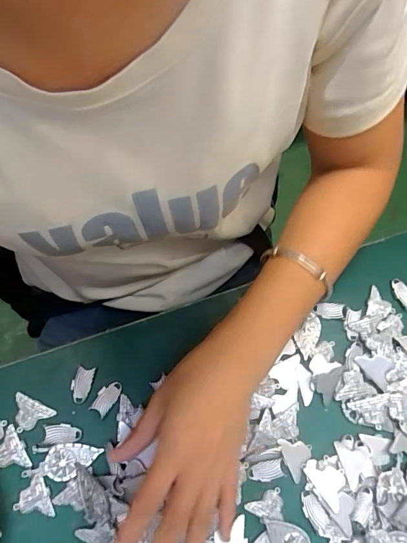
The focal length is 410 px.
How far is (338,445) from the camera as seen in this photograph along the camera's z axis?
1.133 feet

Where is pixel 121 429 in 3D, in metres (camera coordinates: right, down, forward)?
(-0.067, 0.129, 0.335)

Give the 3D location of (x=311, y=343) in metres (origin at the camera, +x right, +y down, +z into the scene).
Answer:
(0.097, 0.065, 0.368)

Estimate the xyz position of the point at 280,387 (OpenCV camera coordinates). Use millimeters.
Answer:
(67, 101, 359)

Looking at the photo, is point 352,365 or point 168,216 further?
point 352,365

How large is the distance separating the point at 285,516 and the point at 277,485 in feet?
0.07

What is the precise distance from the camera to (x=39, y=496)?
0.32 m

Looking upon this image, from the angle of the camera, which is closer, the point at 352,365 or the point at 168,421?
the point at 168,421

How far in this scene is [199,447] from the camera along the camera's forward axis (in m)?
0.27

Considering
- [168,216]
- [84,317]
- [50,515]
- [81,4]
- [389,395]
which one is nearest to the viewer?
[81,4]

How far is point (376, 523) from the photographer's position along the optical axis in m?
0.32

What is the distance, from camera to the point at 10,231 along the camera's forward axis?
249 millimetres

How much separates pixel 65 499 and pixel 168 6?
13.26 inches

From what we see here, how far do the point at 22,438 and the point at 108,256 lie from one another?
16.0 centimetres

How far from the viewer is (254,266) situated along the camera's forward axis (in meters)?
0.51

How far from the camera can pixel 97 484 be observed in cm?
30.9

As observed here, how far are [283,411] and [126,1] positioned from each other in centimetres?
30.9

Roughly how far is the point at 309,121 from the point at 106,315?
295mm

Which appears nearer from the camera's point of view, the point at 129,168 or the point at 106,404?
the point at 129,168

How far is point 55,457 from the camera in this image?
32.3 cm

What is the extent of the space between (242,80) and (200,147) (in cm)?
4.2

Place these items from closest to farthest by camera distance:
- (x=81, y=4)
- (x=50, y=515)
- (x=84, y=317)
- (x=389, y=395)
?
(x=81, y=4), (x=50, y=515), (x=389, y=395), (x=84, y=317)

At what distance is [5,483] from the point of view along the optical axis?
0.32 metres
